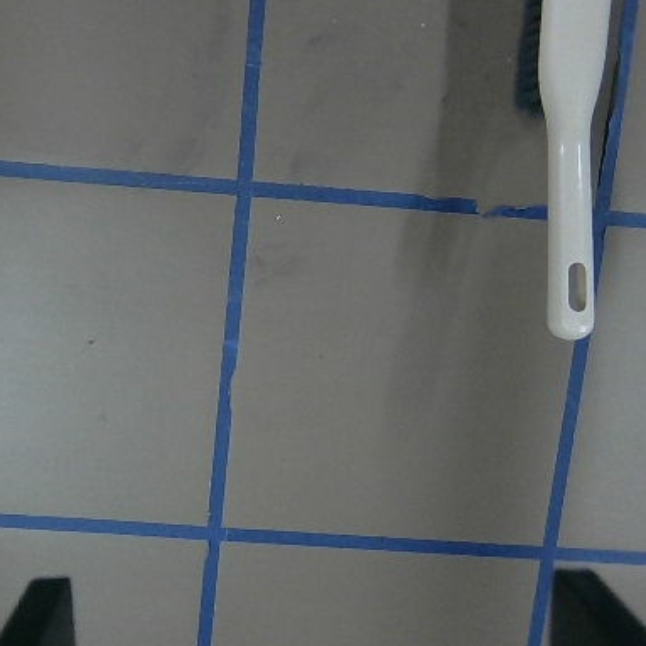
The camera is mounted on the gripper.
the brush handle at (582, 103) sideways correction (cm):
right: 17.6
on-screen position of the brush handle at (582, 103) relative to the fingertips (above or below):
above
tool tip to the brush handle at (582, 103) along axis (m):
0.308
